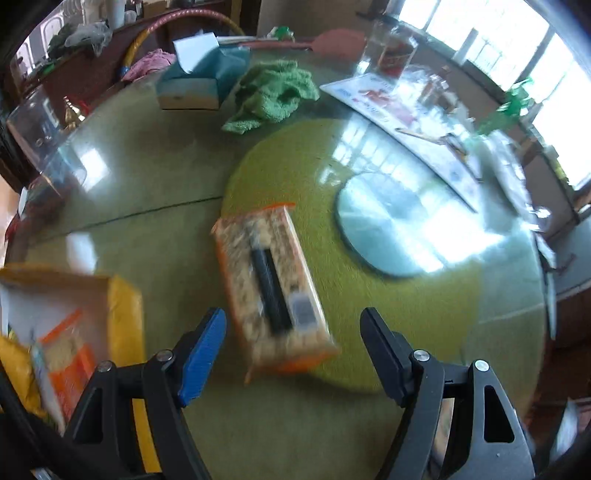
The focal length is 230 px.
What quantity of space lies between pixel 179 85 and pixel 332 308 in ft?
0.97

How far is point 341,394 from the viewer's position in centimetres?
17.0

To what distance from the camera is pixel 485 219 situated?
0.900ft

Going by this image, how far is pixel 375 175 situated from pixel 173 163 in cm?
23.3

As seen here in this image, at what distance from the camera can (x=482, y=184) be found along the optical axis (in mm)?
310

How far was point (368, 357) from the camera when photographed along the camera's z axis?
6.62 inches

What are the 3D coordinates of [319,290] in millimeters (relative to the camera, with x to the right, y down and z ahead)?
(22, 34, 183)

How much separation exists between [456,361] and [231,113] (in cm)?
41.6

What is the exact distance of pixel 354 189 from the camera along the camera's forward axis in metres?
0.23

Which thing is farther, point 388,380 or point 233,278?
point 233,278

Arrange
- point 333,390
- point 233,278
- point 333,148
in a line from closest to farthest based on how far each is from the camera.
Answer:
point 233,278 < point 333,390 < point 333,148

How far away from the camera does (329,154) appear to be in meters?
0.24

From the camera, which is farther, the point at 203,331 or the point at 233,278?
the point at 233,278

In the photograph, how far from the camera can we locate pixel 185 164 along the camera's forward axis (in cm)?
22.2

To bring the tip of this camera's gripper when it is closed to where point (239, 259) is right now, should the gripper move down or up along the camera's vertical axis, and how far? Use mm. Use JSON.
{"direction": "up", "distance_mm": 28}

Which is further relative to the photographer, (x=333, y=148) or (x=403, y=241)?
(x=333, y=148)

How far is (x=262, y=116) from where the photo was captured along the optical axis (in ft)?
0.73

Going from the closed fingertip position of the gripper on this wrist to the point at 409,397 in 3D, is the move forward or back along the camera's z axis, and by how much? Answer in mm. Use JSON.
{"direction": "back", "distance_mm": 72}

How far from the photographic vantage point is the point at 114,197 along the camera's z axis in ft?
0.64

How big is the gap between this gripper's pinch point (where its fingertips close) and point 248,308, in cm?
3.1

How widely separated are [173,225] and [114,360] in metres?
0.14

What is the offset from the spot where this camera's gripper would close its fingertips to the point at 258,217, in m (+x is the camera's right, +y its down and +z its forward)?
(-0.025, -0.058, 0.036)

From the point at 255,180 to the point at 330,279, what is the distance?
0.384ft

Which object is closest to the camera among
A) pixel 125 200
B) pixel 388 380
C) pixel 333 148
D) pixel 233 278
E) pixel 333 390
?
pixel 388 380

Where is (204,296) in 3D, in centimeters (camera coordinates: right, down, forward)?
(-7.5, 4.1, 18.2)

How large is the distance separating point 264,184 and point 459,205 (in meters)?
0.28

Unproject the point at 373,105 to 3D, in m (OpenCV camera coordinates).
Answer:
(0.134, -0.239, 0.307)
